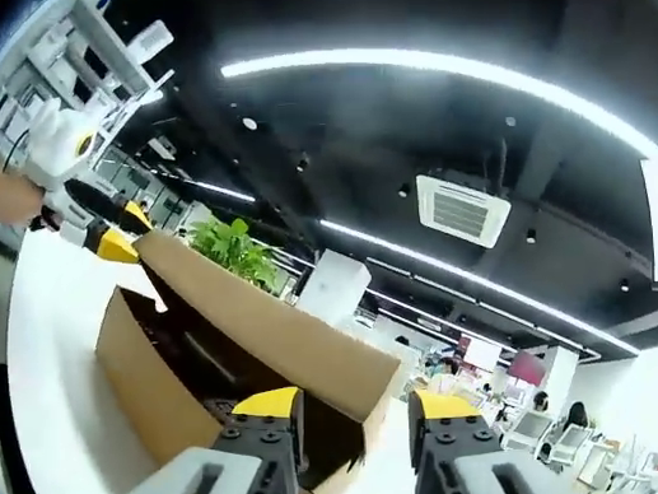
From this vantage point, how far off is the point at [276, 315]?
Estimated at 0.148 meters.
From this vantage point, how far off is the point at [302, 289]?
Estimated at 5.813 meters.
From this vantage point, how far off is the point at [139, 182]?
Estimated at 4.723 meters.
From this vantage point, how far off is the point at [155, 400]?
Estimated at 0.134 meters.
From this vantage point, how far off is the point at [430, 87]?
Estimated at 1.761 meters.
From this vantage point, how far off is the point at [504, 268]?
Estimated at 3.287 meters.
